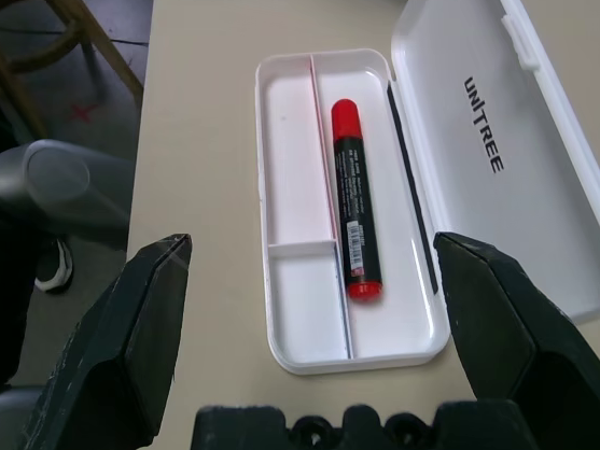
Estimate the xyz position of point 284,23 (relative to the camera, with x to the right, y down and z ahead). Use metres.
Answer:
(-0.011, -0.149, 0.312)

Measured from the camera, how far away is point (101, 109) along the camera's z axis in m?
1.177

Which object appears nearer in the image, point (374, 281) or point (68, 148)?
point (374, 281)

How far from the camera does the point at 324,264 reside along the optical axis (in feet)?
0.743

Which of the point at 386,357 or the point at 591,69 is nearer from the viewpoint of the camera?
the point at 386,357

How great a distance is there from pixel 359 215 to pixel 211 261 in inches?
3.27

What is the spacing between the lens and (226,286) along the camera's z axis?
22.4cm

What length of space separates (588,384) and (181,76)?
0.285 m

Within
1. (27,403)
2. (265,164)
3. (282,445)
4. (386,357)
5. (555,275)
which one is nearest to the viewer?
(282,445)

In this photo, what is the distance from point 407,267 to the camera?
22.4cm

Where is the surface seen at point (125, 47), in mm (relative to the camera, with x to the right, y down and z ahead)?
(-540, -548, 1283)

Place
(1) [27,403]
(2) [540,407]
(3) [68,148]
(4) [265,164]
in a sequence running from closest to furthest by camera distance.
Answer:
(2) [540,407], (4) [265,164], (1) [27,403], (3) [68,148]

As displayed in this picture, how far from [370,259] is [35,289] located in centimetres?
101.9

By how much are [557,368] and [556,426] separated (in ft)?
0.035

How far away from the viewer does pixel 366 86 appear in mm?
281

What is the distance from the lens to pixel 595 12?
30.9cm

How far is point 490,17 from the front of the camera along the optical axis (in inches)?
7.51

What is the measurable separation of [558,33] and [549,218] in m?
0.214

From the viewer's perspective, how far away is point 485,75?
19.5cm

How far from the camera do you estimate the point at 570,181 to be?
0.147m

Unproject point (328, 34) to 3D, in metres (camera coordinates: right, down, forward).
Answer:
(0.020, -0.137, 0.306)

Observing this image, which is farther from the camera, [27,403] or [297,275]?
[27,403]

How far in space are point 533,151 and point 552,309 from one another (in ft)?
0.327
